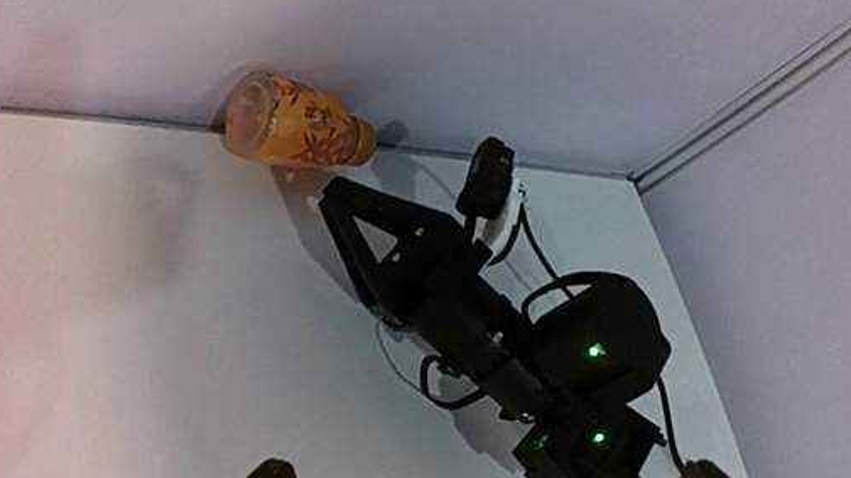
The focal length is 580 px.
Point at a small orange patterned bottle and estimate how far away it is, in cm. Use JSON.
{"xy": [296, 124], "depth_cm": 37.7}
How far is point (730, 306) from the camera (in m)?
0.73
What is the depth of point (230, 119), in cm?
39.0
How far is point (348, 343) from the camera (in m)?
0.39
